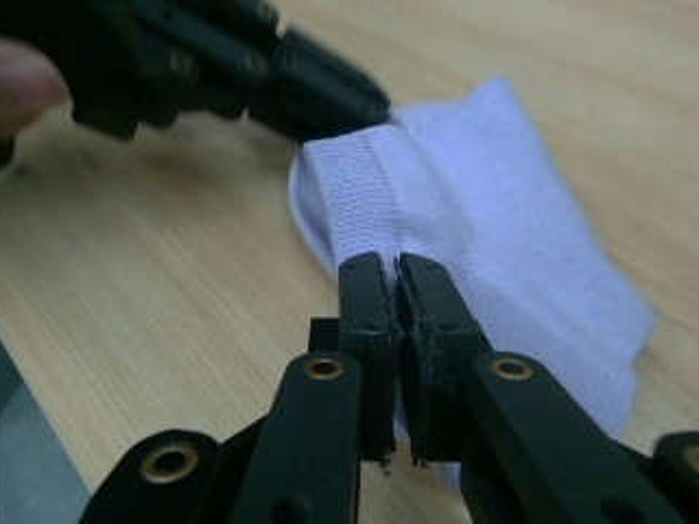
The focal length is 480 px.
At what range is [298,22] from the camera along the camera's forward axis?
207 mm

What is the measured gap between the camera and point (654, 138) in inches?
6.01

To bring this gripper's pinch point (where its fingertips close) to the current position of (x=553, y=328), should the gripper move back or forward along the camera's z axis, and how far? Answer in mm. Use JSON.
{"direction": "back", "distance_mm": 18}

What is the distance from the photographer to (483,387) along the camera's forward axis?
0.06m

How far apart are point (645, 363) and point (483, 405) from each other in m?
0.08

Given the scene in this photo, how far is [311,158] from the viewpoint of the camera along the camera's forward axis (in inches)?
4.32

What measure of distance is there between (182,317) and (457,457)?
0.10 meters

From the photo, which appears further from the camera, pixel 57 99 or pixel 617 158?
pixel 617 158

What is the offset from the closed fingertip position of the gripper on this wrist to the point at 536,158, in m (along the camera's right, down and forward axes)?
(0.043, -0.035, 0.019)

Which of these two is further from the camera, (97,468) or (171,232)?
(171,232)

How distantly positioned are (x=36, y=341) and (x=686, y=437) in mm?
165

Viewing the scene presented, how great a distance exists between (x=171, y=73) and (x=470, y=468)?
0.11m

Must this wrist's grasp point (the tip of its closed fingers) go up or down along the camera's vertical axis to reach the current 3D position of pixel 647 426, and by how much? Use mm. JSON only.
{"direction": "down", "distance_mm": 33}

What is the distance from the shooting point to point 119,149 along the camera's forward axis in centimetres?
18.4

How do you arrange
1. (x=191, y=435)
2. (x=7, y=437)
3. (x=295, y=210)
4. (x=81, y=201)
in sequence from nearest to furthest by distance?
(x=191, y=435), (x=295, y=210), (x=81, y=201), (x=7, y=437)

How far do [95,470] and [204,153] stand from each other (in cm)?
10.9

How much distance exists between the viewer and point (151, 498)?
0.05m

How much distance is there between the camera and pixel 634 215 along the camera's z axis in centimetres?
14.1

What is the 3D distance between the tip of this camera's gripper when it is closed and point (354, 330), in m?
0.04

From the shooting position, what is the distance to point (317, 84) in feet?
0.45

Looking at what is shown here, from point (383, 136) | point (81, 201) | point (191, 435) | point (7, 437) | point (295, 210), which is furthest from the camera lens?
point (7, 437)

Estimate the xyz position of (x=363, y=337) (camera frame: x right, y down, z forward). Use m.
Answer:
(0.002, 0.012, 0.074)

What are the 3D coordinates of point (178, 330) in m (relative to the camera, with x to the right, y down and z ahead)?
(-0.052, 0.021, 0.142)

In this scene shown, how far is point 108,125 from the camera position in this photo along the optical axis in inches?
5.65

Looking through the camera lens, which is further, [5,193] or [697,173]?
[5,193]

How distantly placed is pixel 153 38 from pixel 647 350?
0.15 metres

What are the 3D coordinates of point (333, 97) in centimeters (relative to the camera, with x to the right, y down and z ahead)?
(-0.5, -4.8, 13.9)
